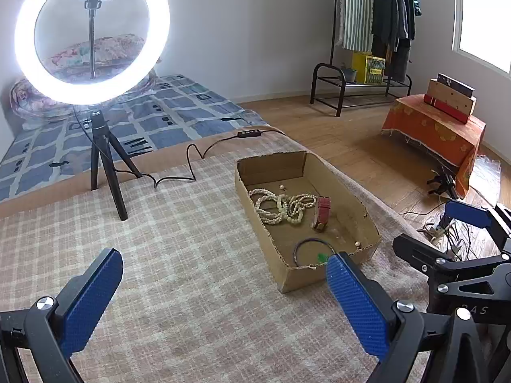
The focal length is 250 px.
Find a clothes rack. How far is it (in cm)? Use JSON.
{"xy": [374, 20], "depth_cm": 154.9}
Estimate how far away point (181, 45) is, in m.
1.492
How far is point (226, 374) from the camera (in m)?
0.222
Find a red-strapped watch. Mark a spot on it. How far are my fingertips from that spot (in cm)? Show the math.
Where the fingertips would meet: at (221, 245), depth ≈ 13.1 cm
Red-strapped watch: at (322, 211), depth ≈ 36.9 cm
Forward = object depth - fingertip depth = 36.9 - 13.1 = 23.8 cm
Right of the fingertips ≈ 15.9 cm
Down from the fingertips ≈ 1.4 cm
Straight-line distance = √(forward² + right² + down²) = √(23.8² + 15.9² + 1.4²) = 28.7 cm
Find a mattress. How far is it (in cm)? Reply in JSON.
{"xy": [125, 121], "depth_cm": 88.5}
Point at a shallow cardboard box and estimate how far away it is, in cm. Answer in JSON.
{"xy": [329, 176], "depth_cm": 44.3}
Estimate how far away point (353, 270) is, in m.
0.086
